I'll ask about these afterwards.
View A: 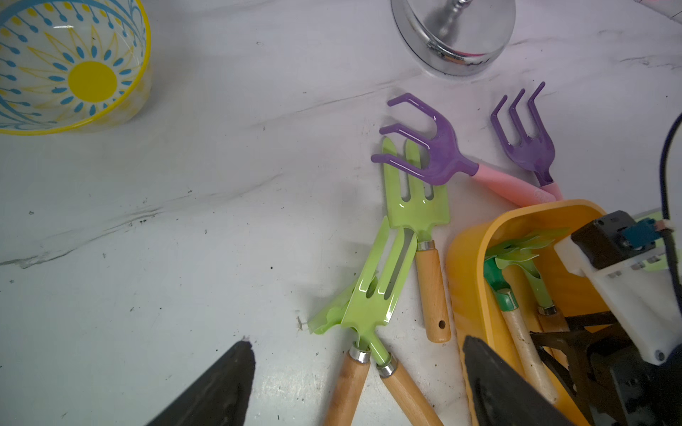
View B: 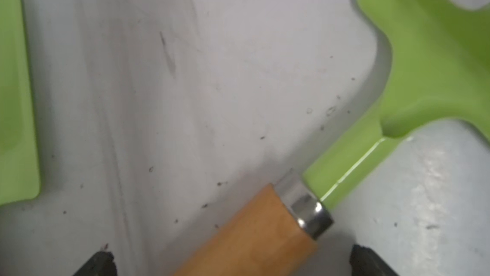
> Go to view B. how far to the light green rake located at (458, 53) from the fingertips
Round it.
The light green rake located at (458, 53) is 0.09 m away.
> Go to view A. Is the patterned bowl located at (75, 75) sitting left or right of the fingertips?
Left, judging by the image.
